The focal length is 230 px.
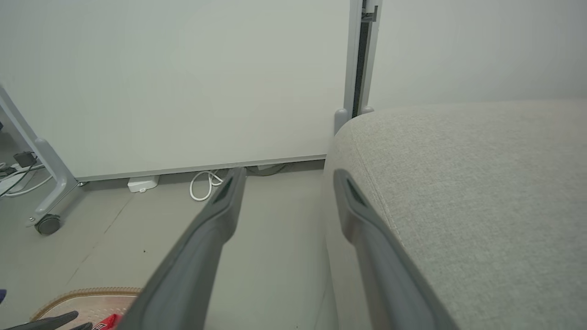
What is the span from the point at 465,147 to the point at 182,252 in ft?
1.04

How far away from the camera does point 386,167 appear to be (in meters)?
0.27

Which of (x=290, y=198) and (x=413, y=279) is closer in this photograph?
(x=413, y=279)

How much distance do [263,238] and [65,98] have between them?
0.68m

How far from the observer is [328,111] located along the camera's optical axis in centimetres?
68.5

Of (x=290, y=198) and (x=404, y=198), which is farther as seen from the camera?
(x=290, y=198)

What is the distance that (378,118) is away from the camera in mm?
381

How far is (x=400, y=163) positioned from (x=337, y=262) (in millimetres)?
184

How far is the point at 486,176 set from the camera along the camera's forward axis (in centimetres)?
22.0

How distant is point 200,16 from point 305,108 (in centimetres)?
35.1

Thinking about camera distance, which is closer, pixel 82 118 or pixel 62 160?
pixel 82 118

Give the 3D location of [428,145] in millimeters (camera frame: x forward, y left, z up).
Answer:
(281, -174, 22)

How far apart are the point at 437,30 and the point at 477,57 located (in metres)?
0.16

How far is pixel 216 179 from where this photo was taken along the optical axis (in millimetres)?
822

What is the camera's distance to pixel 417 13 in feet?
1.76

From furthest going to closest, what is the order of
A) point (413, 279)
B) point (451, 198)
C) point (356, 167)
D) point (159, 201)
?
point (159, 201) → point (356, 167) → point (451, 198) → point (413, 279)

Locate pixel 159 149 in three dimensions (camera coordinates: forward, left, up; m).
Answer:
(0.722, 0.427, 0.044)

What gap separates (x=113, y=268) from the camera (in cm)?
56.1

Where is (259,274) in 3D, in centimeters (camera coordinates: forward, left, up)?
(52.8, 7.6, -26.6)

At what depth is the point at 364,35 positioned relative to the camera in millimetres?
572

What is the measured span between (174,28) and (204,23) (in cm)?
7.5

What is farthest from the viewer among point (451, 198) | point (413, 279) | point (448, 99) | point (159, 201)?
point (159, 201)

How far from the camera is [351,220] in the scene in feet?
0.27
